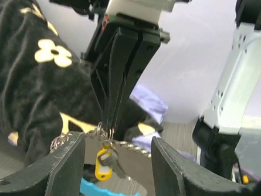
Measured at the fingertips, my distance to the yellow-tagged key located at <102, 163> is 0.135 metres.
